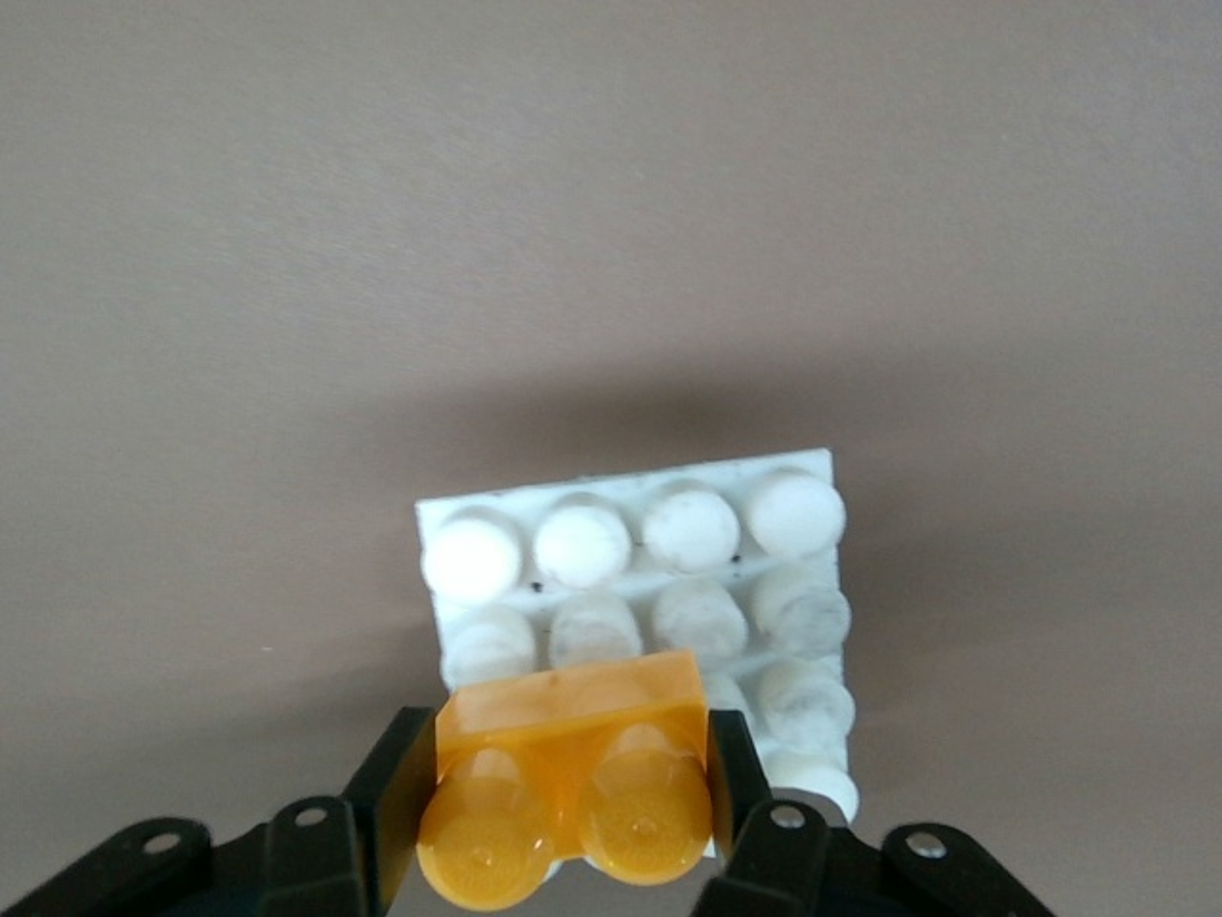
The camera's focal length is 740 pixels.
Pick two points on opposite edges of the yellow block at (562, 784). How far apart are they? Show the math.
Real size ≈ 4.3 cm
Endpoints: (545, 672), (574, 857)
Size in pixels = √((574 - 545)² + (857 - 672)²) = 187 px
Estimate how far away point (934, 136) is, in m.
0.218
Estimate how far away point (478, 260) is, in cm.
21.5
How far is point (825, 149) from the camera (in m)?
0.217
